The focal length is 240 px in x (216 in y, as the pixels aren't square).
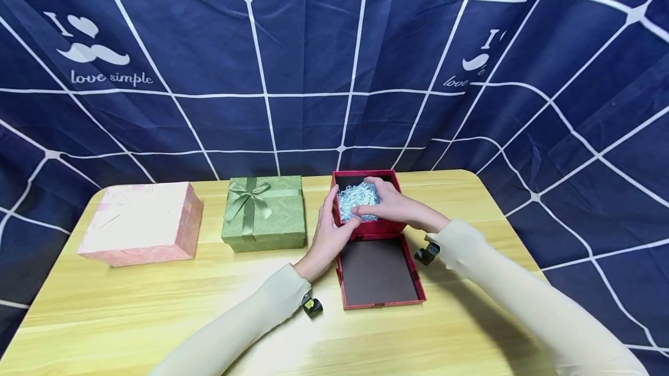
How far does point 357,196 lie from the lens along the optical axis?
21.11 inches

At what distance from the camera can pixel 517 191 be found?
23.02 inches

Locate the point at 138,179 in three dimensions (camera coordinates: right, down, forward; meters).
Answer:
(-0.463, -0.021, 0.599)

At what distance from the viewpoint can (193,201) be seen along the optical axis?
518 millimetres

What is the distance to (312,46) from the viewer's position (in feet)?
1.227

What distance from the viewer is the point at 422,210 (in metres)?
0.414

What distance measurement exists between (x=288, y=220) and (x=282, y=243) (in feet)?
0.199

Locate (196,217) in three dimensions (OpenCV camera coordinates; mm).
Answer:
(-282, 72, 526)

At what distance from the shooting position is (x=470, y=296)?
0.486 m

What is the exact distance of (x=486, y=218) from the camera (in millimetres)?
623

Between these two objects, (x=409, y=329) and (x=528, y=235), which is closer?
(x=409, y=329)

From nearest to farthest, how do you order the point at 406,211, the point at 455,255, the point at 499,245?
the point at 455,255
the point at 406,211
the point at 499,245

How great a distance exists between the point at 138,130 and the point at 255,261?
1.202ft

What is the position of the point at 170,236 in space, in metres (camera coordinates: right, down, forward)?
(-0.275, 0.096, 0.430)

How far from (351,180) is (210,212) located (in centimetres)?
34.5

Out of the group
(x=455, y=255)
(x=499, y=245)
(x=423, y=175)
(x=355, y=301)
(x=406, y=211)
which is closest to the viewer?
(x=455, y=255)

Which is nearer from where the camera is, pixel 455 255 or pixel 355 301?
pixel 455 255

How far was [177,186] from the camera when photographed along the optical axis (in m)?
0.497

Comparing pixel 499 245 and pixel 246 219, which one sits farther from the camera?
pixel 499 245

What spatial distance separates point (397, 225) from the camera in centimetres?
52.9

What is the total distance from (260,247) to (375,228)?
9.49 inches

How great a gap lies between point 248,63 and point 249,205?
0.896ft

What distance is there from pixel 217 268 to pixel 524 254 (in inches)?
27.01
